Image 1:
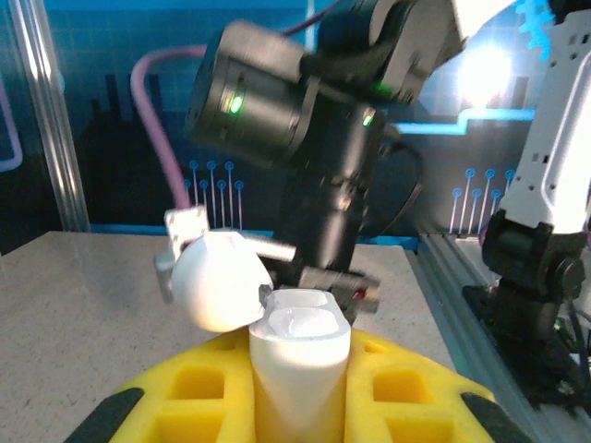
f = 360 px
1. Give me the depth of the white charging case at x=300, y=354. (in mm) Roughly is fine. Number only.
64
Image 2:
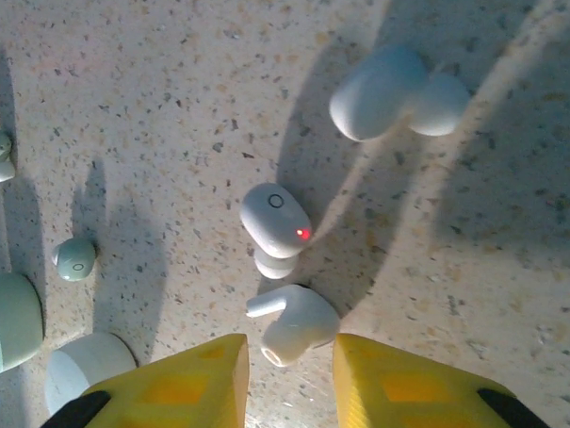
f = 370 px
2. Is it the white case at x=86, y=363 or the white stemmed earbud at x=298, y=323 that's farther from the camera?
white case
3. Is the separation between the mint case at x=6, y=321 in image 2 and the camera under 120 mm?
No
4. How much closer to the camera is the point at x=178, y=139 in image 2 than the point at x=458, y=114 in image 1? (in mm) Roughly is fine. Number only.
514
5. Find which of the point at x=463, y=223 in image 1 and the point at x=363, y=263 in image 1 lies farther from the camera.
point at x=463, y=223 in image 1
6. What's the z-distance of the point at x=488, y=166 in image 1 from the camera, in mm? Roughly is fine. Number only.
665
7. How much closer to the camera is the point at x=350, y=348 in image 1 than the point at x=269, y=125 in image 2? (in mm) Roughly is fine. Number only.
27
